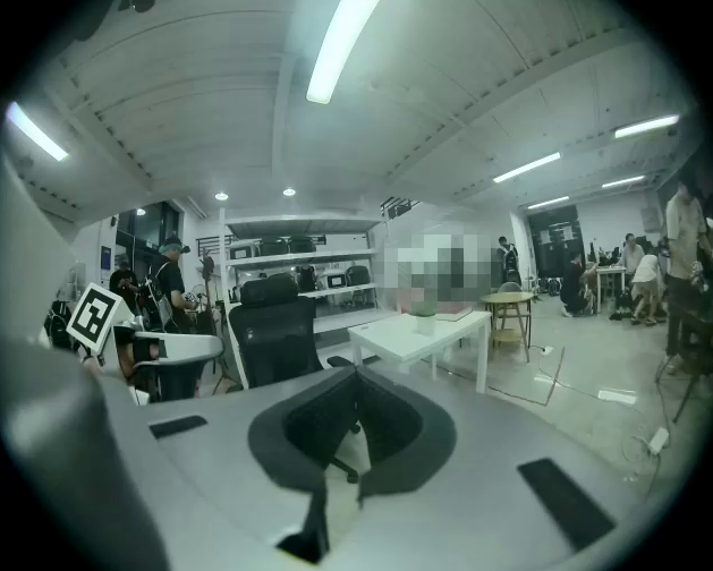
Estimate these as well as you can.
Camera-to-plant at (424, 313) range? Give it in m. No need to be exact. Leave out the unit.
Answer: 0.8
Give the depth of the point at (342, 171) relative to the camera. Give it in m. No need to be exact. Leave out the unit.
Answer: 2.5
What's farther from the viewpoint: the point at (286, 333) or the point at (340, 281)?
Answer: point at (340, 281)
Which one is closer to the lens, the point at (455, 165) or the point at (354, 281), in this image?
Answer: point at (354, 281)
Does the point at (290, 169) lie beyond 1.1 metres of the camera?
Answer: yes
